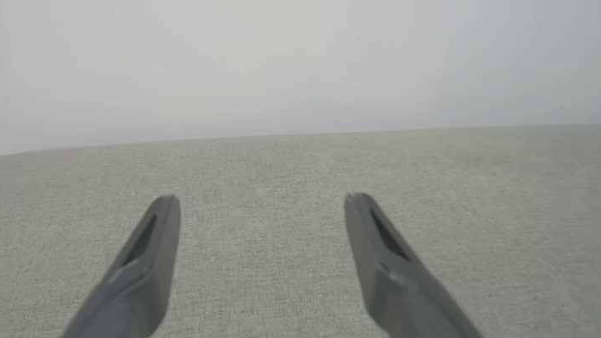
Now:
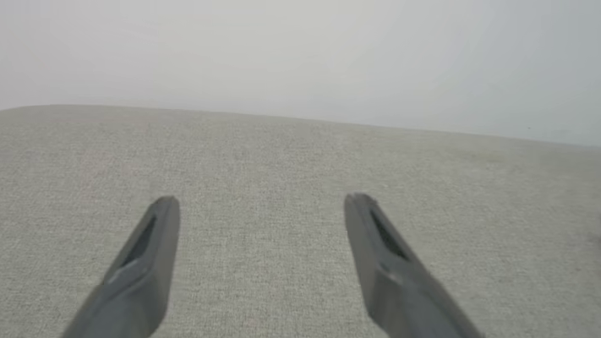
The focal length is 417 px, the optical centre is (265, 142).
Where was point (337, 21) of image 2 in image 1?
[307, 22]
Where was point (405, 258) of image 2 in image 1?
on the gripper
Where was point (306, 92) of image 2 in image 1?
[283, 102]
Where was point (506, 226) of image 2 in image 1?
[530, 248]
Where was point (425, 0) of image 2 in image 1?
out of view
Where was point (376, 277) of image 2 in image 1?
on the gripper
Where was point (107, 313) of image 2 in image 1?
on the gripper
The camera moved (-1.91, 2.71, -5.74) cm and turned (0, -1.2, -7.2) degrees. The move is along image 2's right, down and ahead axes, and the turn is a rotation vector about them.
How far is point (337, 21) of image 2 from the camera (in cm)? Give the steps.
Same point in image 1: (307, 22)
Lens distortion: small
Without the rotation = (307, 22) rotated by (0, 1.2, 7.2) degrees = (331, 28)
Disparity in y = 28 - 21 = 7 px, too small to triangulate
Depth ~ 65.4 cm
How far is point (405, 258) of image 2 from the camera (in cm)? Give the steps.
Same point in image 1: it moves with the camera, so can't triangulate
Depth ~ 8.1 cm
